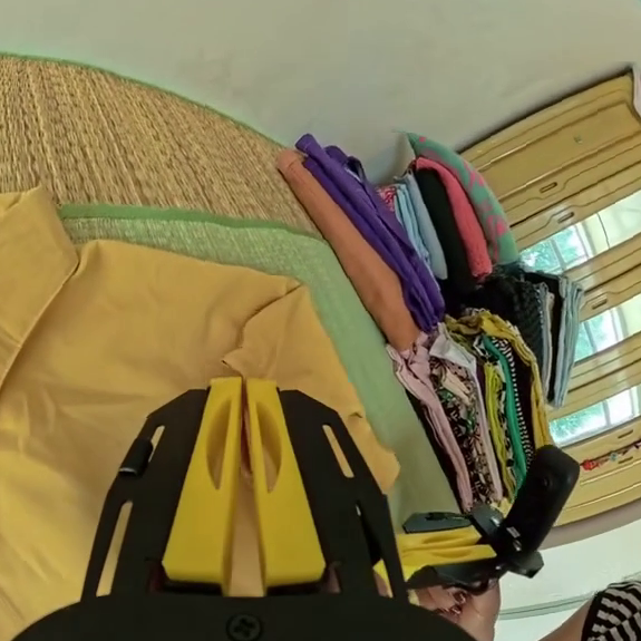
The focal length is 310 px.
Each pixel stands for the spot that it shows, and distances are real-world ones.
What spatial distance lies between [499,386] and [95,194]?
30.20 inches

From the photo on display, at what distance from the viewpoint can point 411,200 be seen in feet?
3.399

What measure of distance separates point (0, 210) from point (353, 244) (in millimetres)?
545

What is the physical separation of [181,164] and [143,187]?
0.100m

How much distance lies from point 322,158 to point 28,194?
53.1cm

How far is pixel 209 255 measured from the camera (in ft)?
1.025

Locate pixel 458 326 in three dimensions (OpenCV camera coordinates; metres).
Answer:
(0.370, 0.002, 0.818)

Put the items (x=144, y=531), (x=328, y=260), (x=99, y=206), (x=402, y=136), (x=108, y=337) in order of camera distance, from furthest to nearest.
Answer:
1. (x=402, y=136)
2. (x=328, y=260)
3. (x=99, y=206)
4. (x=108, y=337)
5. (x=144, y=531)

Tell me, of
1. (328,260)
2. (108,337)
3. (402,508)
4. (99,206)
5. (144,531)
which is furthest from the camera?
(328,260)

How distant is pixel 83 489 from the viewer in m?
0.115

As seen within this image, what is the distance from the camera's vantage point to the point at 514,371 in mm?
633

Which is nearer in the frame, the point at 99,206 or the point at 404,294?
the point at 99,206

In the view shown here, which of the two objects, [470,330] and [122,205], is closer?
[122,205]

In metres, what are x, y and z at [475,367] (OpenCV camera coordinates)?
(0.346, 0.087, 0.660)

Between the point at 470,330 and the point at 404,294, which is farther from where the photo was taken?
the point at 470,330

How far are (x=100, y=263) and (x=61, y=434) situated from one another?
125 millimetres

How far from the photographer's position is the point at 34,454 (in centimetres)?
10.2

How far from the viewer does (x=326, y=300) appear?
493mm

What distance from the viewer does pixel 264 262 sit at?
395mm

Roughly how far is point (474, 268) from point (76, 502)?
45.20 inches

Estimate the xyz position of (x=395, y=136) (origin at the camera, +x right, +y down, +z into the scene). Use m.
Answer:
(0.281, -0.636, 1.008)

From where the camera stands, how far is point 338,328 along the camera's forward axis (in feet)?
1.584

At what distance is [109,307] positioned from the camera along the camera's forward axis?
0.593 ft
